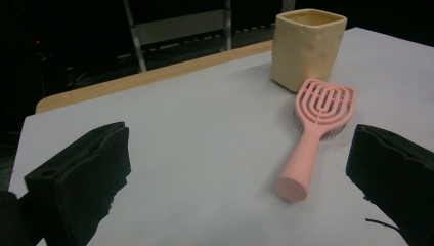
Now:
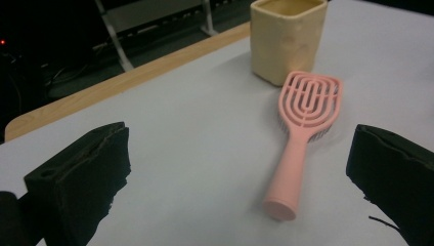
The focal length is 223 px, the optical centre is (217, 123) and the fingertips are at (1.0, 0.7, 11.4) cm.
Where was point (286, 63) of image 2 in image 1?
[304, 69]
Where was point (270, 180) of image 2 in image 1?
[283, 166]
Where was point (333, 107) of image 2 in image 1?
[346, 110]
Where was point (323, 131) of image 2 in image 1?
[336, 131]
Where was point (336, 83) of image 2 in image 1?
[350, 92]
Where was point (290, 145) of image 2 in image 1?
[304, 138]
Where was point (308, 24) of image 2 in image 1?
[328, 35]
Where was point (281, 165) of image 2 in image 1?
[295, 153]
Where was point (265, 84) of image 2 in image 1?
[282, 90]
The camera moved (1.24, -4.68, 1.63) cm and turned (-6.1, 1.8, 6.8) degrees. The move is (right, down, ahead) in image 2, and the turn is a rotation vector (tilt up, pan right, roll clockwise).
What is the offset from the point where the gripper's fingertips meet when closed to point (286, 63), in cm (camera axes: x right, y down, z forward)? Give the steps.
Match in image 1: (304, 69)
Lens distortion: small
With the camera's turn undone = (304, 69) rotated by (6.1, -1.8, -6.8) degrees = (290, 34)
Disparity in y = 34 − 63 = -29 px
Pixels from centre = 34 − 123 = -89 px
Depth = (focal length × move down − pixels from centre × move ahead) / disparity = (223 × (-4.68) − (-89) × 1.63) / (-29) = (-1043.64 − (-145.07)) / (-29) = -898.57 / (-29) = 31.0 cm
Right of the camera = (x − centre x) × depth / focal length = (286 − 217) × 31.0 / 223 = 9.6 cm
Down from the camera = (y − centre y) × depth / focal length = (63 − 123) × 31.0 / 223 = -8.3 cm
Offset = (right, down, depth) − fingertips = (9.6, -8.3, 31.0) − (1.0, 0.7, 11.4) = (8.6, -9.0, 19.6) cm
If I closed now, would that point be between the fingertips? no
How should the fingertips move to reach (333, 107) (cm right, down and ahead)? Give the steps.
Match in image 1: (346, 110)
Lens distortion: small
With the camera's turn undone = (346, 110) rotated by (6.1, -1.8, -6.8) degrees = (335, 72)
Disparity in y = 72 − 107 = -35 px
Pixels from centre = 72 − 123 = -51 px
Depth = (focal length × move down − pixels from centre × move ahead) / disparity = (223 × (-4.68) − (-51) × 1.63) / (-35) = (-1043.64 − (-83.13)) / (-35) = -960.51 / (-35) = 27.4 cm
Right of the camera = (x − centre x) × depth / focal length = (333 − 217) × 27.4 / 223 = 14.3 cm
Down from the camera = (y − centre y) × depth / focal length = (107 − 123) × 27.4 / 223 = -2.0 cm
Offset = (right, down, depth) − fingertips = (14.3, -2.0, 27.4) − (1.0, 0.7, 11.4) = (13.3, -2.7, 16.0) cm
If I closed now, would that point be between the fingertips? no
